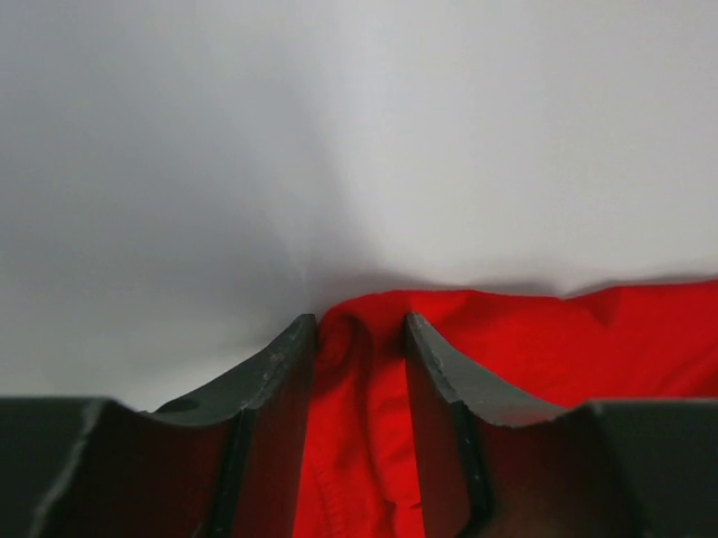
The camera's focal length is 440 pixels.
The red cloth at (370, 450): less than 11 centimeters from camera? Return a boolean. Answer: False
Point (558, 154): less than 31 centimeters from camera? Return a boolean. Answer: True
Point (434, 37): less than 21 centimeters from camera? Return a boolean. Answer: True
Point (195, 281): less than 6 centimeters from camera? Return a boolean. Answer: False
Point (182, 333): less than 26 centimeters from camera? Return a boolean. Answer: True
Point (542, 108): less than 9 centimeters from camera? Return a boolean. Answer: False
